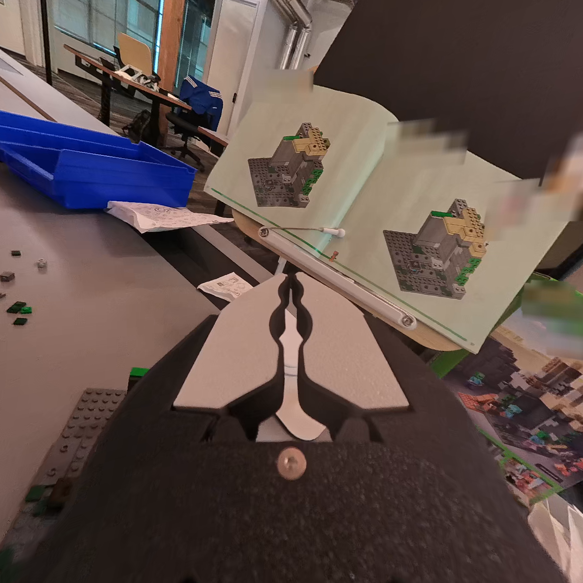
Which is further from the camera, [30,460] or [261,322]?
[30,460]

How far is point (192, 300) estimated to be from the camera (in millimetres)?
403

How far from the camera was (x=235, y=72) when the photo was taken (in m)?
4.431

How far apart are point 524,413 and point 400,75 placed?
1.455 feet

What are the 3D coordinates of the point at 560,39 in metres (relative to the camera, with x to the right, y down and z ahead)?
(0.273, -0.255, 0.248)

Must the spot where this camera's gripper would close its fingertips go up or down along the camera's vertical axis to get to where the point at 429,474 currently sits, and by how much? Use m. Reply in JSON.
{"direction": "down", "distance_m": 0.044}

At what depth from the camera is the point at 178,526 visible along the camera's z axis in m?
0.041

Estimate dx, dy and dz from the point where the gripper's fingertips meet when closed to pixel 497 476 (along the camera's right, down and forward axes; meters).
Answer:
(0.043, 0.047, -0.093)

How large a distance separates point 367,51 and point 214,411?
397 millimetres

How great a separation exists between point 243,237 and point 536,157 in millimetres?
2373

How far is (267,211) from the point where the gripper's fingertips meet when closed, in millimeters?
179

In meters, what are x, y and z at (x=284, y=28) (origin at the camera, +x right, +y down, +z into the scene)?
(-0.122, -4.477, 4.172)

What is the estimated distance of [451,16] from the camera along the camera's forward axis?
0.878ft

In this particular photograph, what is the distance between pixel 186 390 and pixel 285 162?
0.958 ft

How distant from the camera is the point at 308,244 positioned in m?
0.283

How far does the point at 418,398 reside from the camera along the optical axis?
0.216ft

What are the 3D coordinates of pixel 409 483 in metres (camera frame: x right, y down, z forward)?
(0.022, 0.037, 0.047)

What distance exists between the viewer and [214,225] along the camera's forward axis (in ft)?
7.930

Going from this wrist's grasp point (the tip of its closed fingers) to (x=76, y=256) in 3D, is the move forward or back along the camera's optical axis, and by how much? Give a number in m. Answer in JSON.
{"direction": "forward", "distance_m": 0.231}

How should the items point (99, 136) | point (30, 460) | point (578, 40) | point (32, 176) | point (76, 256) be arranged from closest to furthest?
point (30, 460), point (578, 40), point (76, 256), point (32, 176), point (99, 136)

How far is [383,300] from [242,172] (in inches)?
9.26

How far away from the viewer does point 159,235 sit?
1.691 ft

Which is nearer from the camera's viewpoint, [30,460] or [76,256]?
[30,460]

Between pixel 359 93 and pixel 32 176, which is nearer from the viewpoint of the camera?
pixel 359 93

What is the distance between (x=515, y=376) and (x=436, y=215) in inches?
9.39

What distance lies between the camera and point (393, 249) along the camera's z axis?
268 millimetres

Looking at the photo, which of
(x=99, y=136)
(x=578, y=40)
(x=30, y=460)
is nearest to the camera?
(x=30, y=460)
